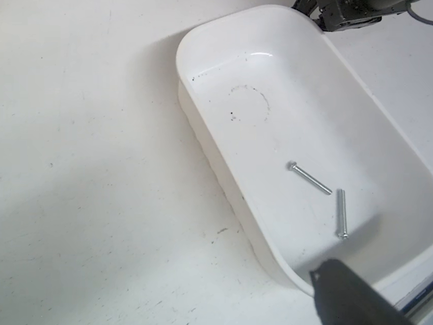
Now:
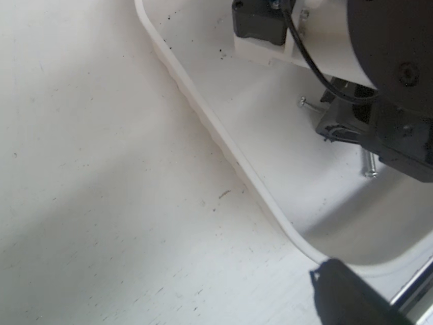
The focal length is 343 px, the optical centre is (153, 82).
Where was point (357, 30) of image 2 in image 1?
moved
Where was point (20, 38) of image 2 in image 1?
[69, 71]
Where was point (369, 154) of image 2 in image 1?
[342, 218]
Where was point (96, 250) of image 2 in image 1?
[109, 258]
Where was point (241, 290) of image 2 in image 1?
[228, 314]
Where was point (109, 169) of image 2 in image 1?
[129, 191]
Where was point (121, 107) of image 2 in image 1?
[145, 142]
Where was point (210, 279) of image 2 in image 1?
[203, 300]
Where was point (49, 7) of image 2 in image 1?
[97, 51]
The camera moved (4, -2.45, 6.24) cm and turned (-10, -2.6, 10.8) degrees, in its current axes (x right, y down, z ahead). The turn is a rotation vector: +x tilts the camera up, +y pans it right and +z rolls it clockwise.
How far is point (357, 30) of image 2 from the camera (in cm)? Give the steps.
Match in image 1: it moved, so can't triangulate
Estimated depth ≈ 13.7 cm
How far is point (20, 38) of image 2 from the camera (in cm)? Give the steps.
Match in image 1: (69, 71)
Lens distortion: small
With the camera's turn undone = (69, 71) rotated by (10, 2.6, -10.8) degrees = (78, 26)
Parallax in x = 78 - 20 = 58 px
Pixels from centre = 78 - 153 = -75 px
Depth = (focal length × move right - pixels from centre × move ahead) / parallax = (343 × 4 - (-75) × 6.24) / 58 = (1372 - (-468)) / 58 = 1840 / 58 = 31.7 cm
